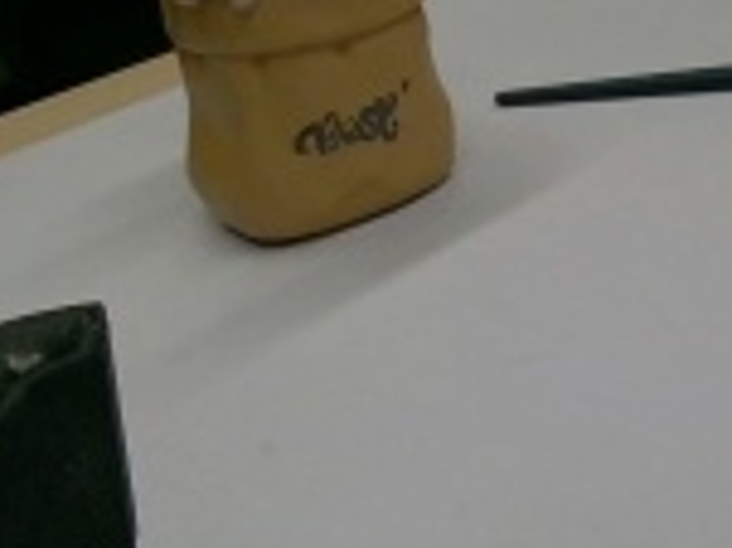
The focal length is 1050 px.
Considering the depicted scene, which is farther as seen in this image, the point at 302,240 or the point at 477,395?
the point at 302,240

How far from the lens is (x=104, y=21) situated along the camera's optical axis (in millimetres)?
1318

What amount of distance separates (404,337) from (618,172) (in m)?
0.102

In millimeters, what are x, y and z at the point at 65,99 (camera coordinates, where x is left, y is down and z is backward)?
(134, -79, -522)

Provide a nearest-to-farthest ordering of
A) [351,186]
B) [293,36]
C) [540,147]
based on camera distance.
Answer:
[293,36]
[351,186]
[540,147]

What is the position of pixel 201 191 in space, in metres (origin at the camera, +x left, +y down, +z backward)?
(0.048, -0.025, -0.336)

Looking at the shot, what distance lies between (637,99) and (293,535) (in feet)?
0.739

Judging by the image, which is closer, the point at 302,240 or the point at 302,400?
the point at 302,400

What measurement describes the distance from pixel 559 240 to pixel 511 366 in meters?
0.061

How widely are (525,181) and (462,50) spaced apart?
0.415 feet

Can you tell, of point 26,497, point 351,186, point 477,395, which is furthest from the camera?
point 351,186

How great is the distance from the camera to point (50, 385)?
3.38 inches

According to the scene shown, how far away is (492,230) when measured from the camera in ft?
1.035

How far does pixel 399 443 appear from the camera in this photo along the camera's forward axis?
242 millimetres

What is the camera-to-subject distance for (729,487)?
8.15 inches

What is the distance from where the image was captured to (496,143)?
36.6 cm

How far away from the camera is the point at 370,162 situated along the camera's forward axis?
323mm

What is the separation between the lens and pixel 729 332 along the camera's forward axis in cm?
25.1

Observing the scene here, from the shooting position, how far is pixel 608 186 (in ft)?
1.067

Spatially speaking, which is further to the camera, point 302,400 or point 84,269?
point 84,269

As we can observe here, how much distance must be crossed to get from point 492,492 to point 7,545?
154 mm

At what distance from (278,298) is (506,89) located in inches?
5.77

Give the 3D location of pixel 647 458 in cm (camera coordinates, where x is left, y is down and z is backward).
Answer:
(-6.1, 4.0, -22.0)
